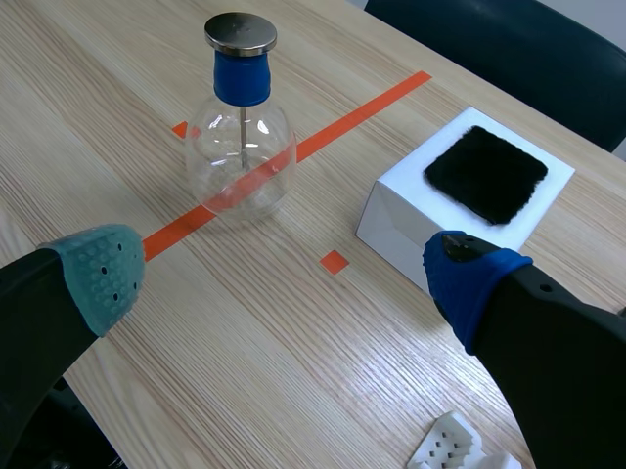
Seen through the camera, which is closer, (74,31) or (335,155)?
(335,155)

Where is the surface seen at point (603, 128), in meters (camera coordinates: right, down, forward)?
(0.384, -0.141, 0.510)

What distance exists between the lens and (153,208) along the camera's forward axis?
0.345 m

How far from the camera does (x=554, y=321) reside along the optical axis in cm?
7.2

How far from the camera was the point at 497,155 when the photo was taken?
1.065 ft

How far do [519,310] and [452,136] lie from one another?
0.289m

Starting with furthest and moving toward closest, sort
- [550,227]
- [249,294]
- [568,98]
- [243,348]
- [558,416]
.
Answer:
1. [568,98]
2. [550,227]
3. [249,294]
4. [243,348]
5. [558,416]

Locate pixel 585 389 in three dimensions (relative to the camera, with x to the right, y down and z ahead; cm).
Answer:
(4.6, 2.7, 6.6)

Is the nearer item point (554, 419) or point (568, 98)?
point (554, 419)

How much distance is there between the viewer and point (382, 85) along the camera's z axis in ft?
1.657

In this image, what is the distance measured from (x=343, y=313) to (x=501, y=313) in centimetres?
23.3

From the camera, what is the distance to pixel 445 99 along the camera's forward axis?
50.9 cm

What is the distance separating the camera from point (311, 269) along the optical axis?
33.4 cm

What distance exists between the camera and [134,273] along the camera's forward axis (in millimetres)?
111

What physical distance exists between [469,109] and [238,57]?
232 mm

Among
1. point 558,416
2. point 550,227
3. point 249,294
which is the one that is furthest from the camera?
point 550,227

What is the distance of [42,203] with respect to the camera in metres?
0.331

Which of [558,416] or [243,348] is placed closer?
[558,416]

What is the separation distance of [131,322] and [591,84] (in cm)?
61.9

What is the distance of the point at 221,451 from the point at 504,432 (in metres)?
0.203

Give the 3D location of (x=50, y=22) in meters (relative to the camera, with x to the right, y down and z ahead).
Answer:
(-0.341, -0.266, 0.479)

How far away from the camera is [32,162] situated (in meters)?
0.354

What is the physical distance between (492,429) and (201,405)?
0.690 ft
